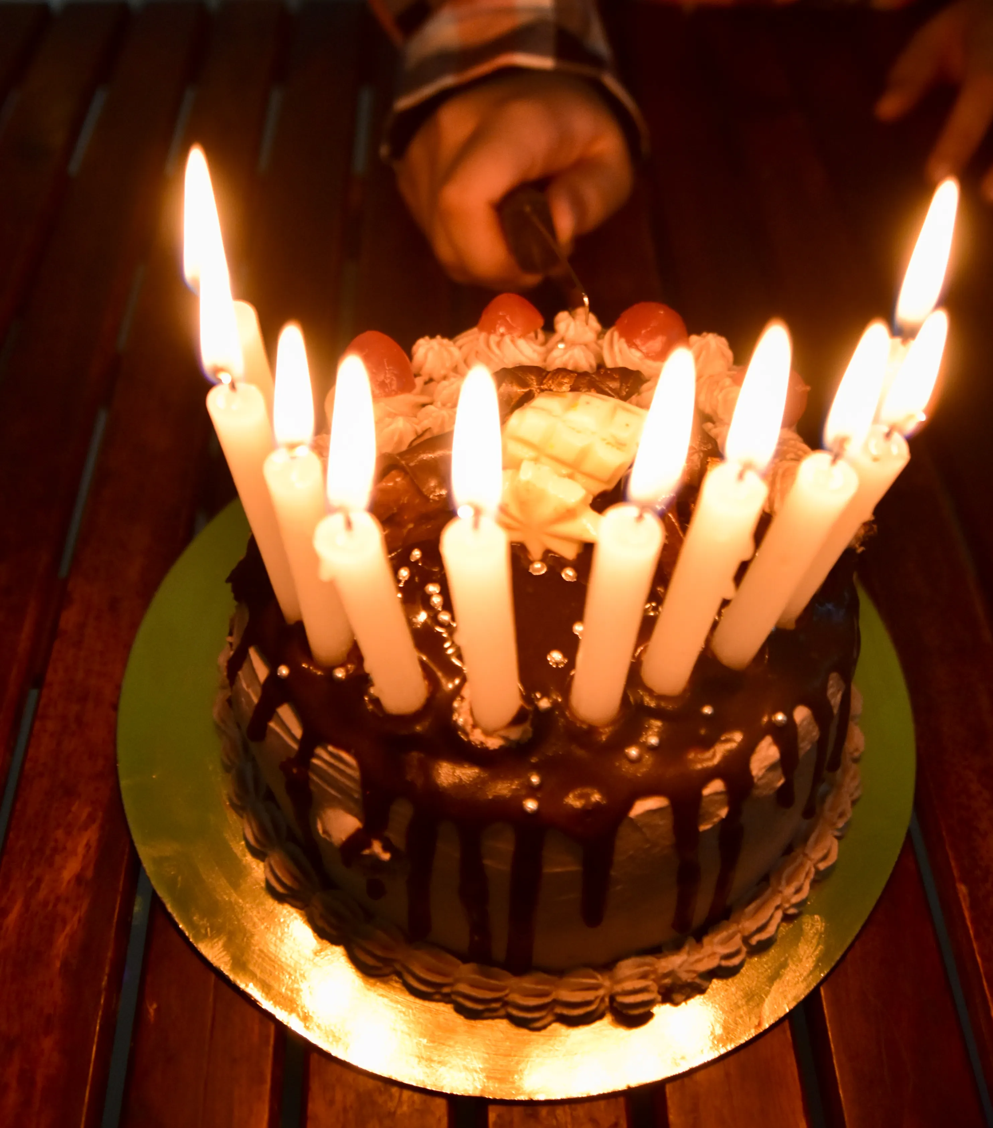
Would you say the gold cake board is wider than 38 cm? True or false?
false

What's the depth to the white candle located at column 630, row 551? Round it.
32 cm

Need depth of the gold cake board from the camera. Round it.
44 cm

